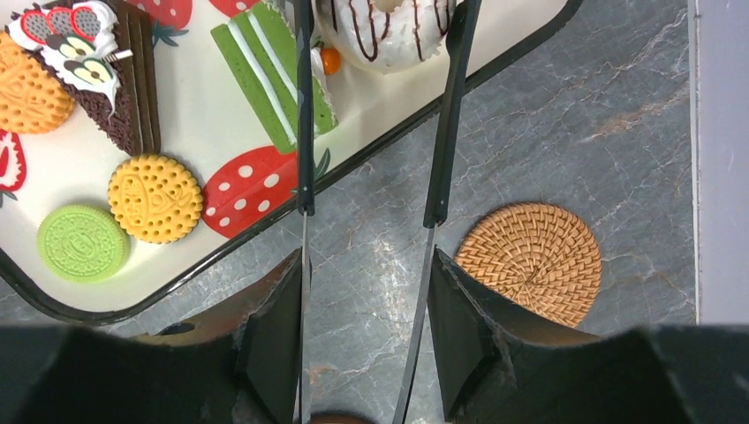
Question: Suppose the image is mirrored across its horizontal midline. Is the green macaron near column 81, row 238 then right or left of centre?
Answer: Left

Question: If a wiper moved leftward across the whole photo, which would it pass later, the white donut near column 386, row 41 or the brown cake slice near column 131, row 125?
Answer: The brown cake slice

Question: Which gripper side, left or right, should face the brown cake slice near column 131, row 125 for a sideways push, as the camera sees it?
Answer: Left

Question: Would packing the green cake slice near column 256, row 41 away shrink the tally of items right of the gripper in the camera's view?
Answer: No

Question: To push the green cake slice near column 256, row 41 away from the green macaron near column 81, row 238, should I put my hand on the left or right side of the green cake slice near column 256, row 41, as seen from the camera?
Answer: Left

